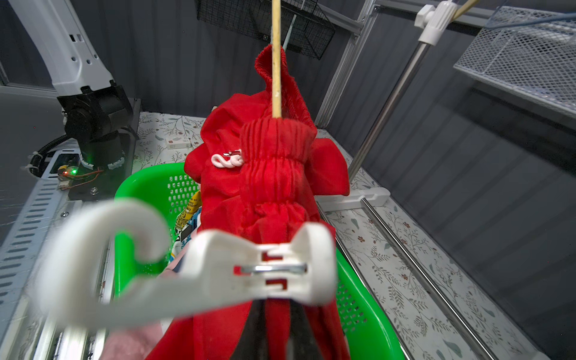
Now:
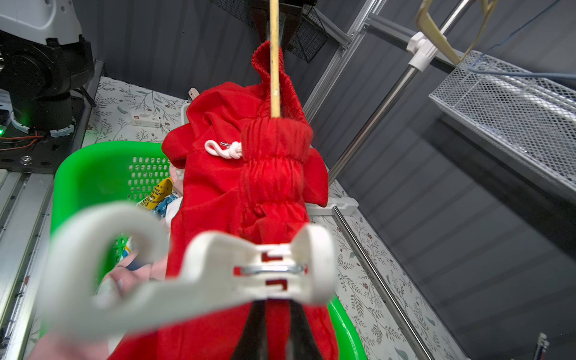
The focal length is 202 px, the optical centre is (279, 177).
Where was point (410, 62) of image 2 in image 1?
[420, 38]
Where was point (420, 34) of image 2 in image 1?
[428, 7]
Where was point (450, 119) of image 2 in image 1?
[484, 86]
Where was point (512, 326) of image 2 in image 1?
out of view
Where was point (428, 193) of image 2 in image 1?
[469, 171]
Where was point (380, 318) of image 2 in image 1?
[424, 310]
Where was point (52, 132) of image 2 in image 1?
[109, 166]
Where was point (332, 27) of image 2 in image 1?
[339, 18]
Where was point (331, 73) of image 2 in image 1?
[346, 63]
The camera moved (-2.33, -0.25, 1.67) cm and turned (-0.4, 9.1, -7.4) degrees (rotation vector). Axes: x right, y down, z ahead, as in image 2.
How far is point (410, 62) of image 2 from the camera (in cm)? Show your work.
Same point in image 1: (420, 38)
Lens distortion: small, but non-square pixels can throw off triangulation
Depth by eye ≈ 34.1 cm
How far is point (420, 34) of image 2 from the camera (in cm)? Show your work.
Same point in image 1: (428, 7)
Lens distortion: small, but non-square pixels can throw off triangulation
Depth by eye ≈ 33.6 cm
